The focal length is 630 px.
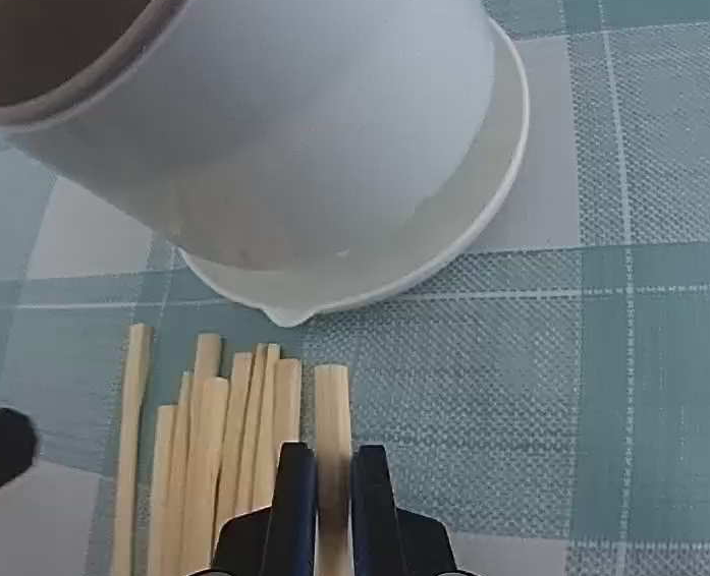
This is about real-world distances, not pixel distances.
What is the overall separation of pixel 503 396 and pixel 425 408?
0.066 feet

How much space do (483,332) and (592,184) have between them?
50 mm

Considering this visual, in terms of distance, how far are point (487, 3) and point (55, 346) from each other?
201 millimetres

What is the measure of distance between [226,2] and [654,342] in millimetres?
118

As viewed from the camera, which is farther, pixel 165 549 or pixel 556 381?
pixel 165 549

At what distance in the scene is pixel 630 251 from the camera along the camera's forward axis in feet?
0.486

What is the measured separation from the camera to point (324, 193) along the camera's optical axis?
0.126 m

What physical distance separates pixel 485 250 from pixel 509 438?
0.050 metres

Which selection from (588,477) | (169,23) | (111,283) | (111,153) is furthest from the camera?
(111,283)

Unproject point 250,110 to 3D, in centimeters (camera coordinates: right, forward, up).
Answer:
(-1.7, 9.9, 2.9)

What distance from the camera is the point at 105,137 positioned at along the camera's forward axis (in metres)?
0.098

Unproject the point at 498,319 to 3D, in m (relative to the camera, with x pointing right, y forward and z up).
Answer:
(0.036, 0.156, -0.008)

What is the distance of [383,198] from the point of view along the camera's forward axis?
13.6cm

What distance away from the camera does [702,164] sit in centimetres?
14.7

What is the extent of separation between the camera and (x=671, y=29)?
16.5cm

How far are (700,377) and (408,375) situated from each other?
73mm

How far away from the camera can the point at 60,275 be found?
0.233m

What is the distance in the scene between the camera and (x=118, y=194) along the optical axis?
12.1 centimetres

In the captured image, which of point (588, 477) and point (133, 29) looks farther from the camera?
point (588, 477)

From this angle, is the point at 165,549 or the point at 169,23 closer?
the point at 169,23

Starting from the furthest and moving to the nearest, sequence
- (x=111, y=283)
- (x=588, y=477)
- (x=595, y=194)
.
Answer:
(x=111, y=283) > (x=595, y=194) > (x=588, y=477)

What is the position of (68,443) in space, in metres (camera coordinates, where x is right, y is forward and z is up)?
(-0.100, 0.200, -0.054)

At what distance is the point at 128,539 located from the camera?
17.4cm
